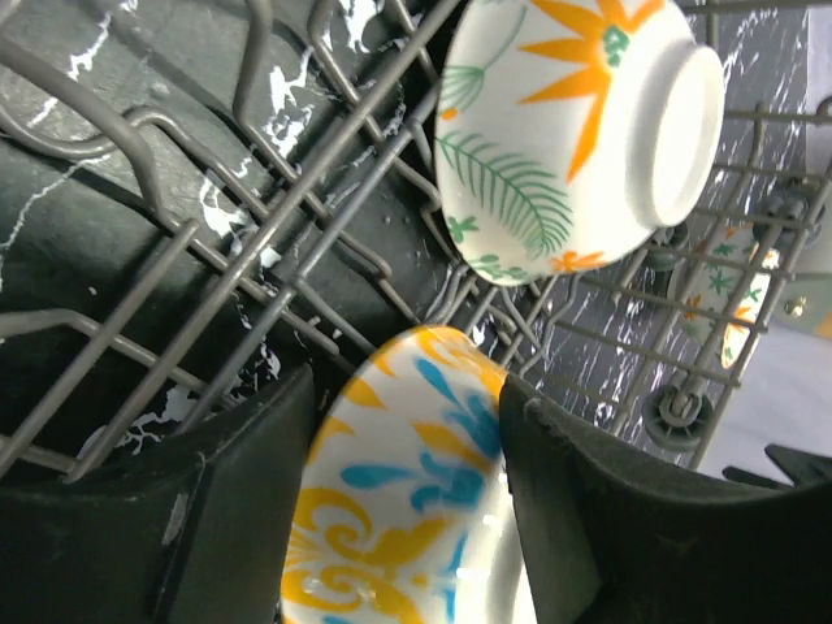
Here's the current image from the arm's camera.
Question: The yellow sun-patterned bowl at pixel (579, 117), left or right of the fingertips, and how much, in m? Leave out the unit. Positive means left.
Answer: -0.046

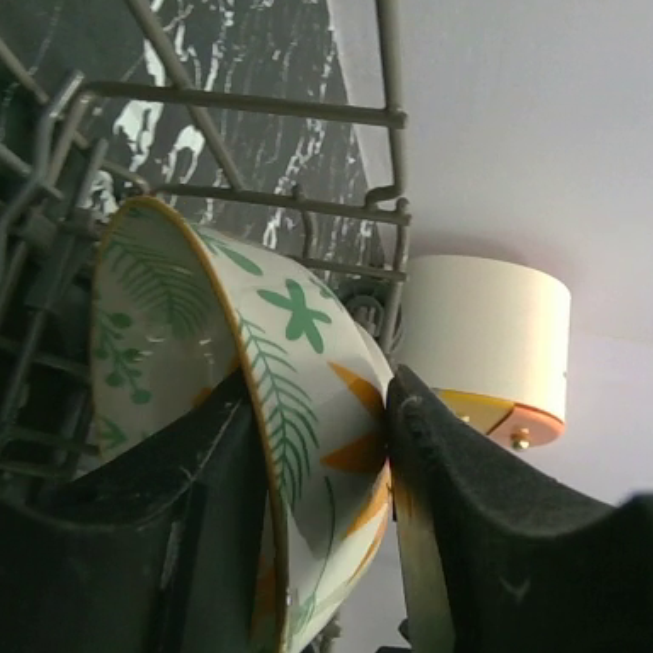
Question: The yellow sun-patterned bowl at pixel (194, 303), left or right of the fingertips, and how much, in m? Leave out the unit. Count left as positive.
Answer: 0.035

